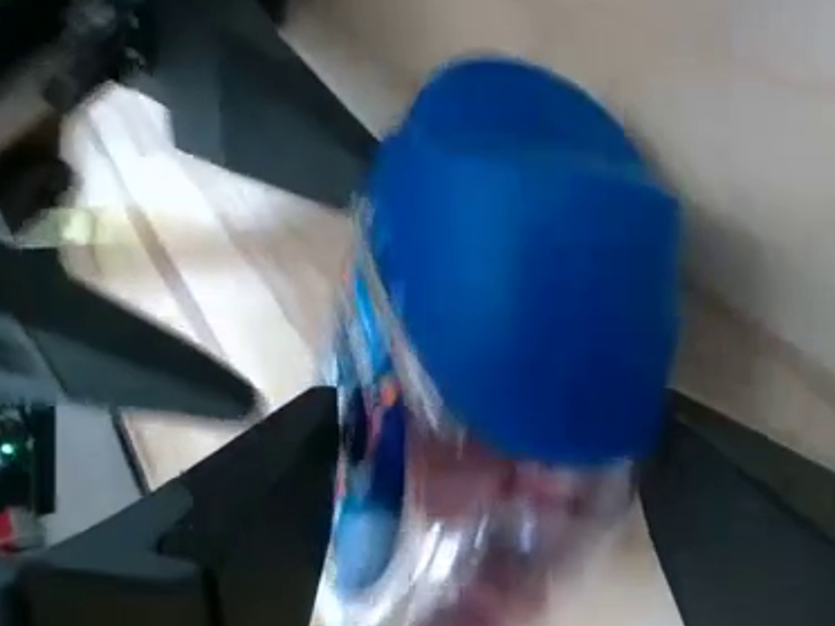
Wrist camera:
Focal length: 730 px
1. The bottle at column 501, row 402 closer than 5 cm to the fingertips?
Yes
